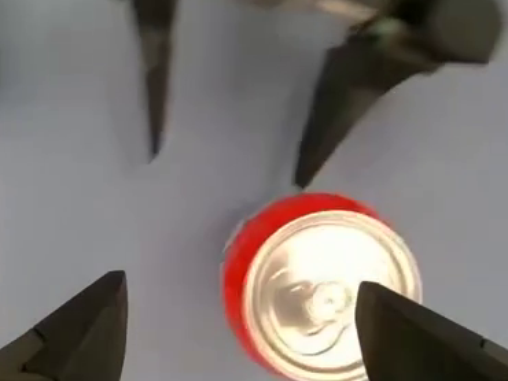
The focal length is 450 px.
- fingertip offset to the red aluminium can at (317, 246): 2 centimeters right, 0 centimeters up, 3 centimeters forward.
